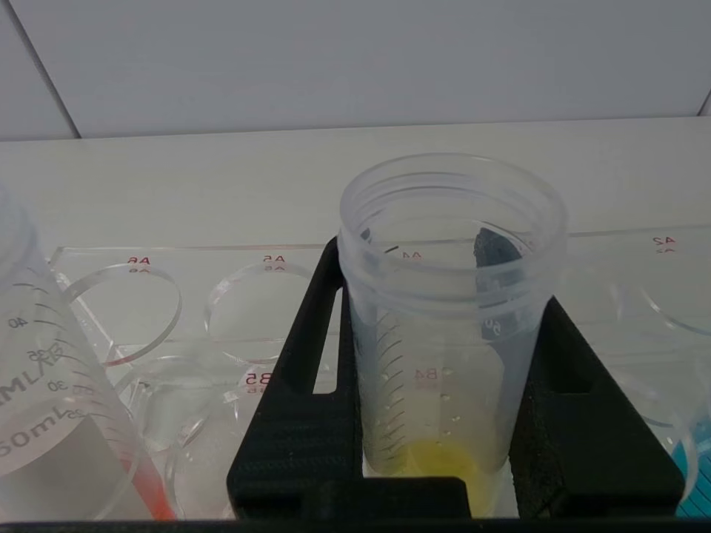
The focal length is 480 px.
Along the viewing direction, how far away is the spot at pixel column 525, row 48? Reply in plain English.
Measured from the camera, the spot at pixel column 525, row 48 is 31.7cm away.
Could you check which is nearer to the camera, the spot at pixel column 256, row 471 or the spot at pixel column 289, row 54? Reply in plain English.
Of the spot at pixel column 256, row 471 and the spot at pixel column 289, row 54, the shallower in depth is the spot at pixel column 256, row 471.
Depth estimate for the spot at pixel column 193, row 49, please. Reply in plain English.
The spot at pixel column 193, row 49 is at a depth of 32.0cm.
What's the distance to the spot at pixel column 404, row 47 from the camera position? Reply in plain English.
Judging by eye, the spot at pixel column 404, row 47 is 31.8cm from the camera.
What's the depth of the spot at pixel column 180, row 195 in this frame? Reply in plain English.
The spot at pixel column 180, row 195 lies at roughly 32.0cm from the camera.
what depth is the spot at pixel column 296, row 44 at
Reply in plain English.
The z-distance from the camera to the spot at pixel column 296, row 44 is 31.7cm.
